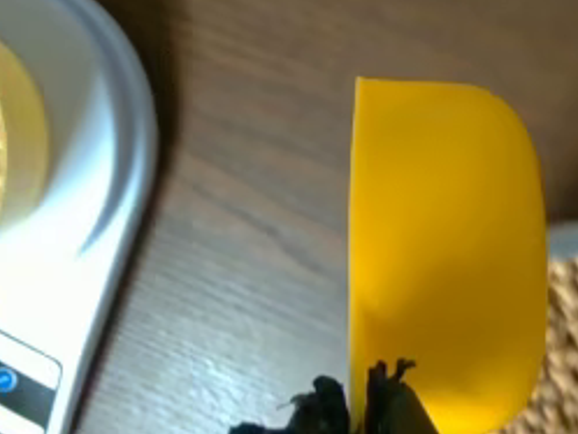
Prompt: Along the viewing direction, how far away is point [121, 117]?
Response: 319 millimeters

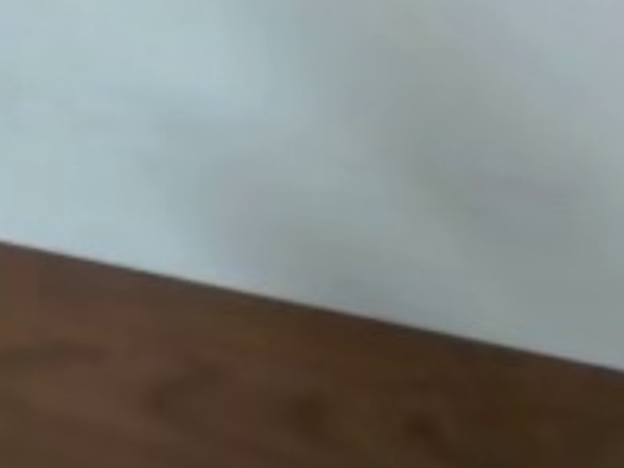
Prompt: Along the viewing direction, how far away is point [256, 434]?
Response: 646 millimeters

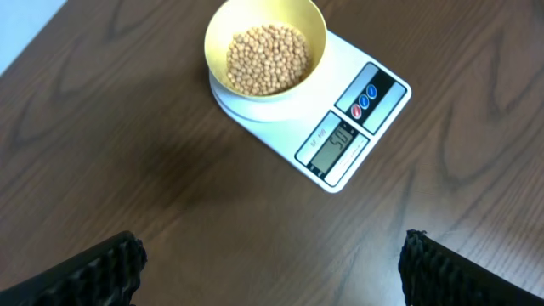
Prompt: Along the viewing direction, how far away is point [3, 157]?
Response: 365 millimeters

